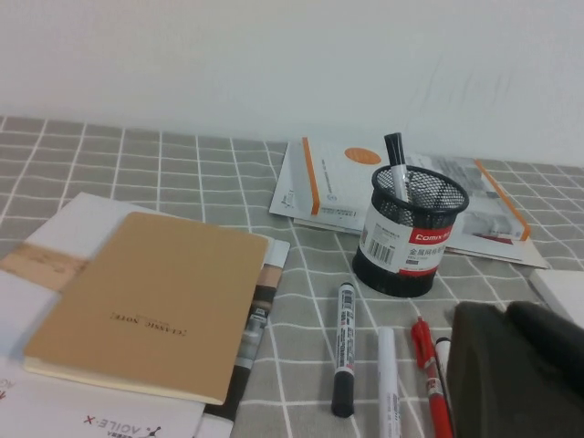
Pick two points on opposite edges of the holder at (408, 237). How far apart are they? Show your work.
Actual size: about 13.5 cm
Edges: (394, 296), (425, 169)
Size in the image = sqrt((425 - 394)^2 + (296 - 169)^2) = 131 px
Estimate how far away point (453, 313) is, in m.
0.53
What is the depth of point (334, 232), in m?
0.62
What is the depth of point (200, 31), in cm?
72.7
